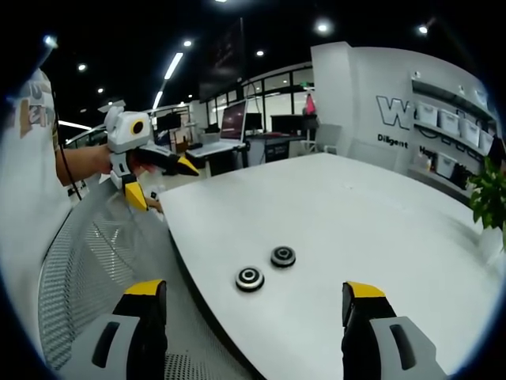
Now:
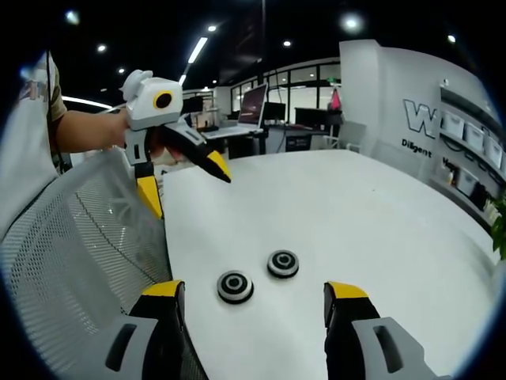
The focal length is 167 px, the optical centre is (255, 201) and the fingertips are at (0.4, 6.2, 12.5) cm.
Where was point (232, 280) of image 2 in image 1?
[247, 273]
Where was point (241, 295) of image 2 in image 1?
[255, 283]
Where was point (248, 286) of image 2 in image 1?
[260, 277]
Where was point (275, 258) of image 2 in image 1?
[276, 252]
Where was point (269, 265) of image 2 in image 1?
[272, 258]
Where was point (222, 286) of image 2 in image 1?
[240, 279]
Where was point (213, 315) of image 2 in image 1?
[235, 303]
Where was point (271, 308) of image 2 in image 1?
[280, 293]
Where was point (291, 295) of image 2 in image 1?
[293, 279]
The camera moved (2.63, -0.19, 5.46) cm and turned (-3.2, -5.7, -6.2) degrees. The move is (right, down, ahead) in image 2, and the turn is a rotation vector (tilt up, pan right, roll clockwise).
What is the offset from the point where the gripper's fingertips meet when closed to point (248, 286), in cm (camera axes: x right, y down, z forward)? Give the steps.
Match in image 1: (260, 277)
Lens distortion: small
Corrected for the turn = (260, 277) rotated by (3.2, 5.7, 6.2) degrees = (269, 267)
Parallax in x = 269 − 248 = 21 px
Pixels from centre = 269 − 255 = 14 px
Depth = (focal length × move right − pixels from centre × move ahead) ÷ parallax = (167 × 2.63 − 14 × 5.46) ÷ 21 = (439.21 − 76.44) ÷ 21 = 362.77 ÷ 21 = 17.3 cm
Right of the camera ≈ -0.7 cm
Down from the camera ≈ 9.8 cm
From the fingertips = (right, down, depth) − fingertips = (-0.7, 9.8, 17.3) − (0.4, 6.2, 12.5) = (-1.1, 3.6, 4.8) cm
Between the fingers? no
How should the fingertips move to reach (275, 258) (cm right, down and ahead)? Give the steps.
Match in image 1: (276, 252)
Lens distortion: small
Corrected for the turn = (276, 252) rotated by (3.2, 5.7, 6.2) degrees = (287, 246)
Parallax in x = 287 − 275 = 12 px
Pixels from centre = 287 − 255 = 32 px
Depth = (focal length × move right − pixels from centre × move ahead) ÷ parallax = (167 × 2.63 − 32 × 5.46) ÷ 12 = (439.21 − 174.72) ÷ 12 = 264.49 ÷ 12 = 22.0 cm
Right of the camera ≈ 2.8 cm
Down from the camera ≈ 7.9 cm
From the fingertips = (right, down, depth) − fingertips = (2.8, 7.9, 22.0) − (0.4, 6.2, 12.5) = (2.4, 1.7, 9.5) cm
Between the fingers? no
